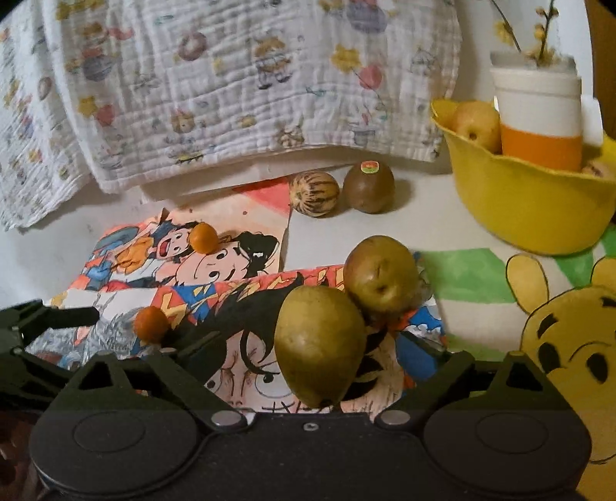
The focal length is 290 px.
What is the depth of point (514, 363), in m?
0.072
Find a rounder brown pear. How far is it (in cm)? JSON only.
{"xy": [379, 274], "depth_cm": 16.7}
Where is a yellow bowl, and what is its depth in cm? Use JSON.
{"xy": [531, 208], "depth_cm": 15.9}
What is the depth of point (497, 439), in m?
0.041
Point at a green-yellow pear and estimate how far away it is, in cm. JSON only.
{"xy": [320, 347], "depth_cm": 14.3}
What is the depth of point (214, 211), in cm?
37.0
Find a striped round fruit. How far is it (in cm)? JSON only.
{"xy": [314, 194], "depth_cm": 28.2}
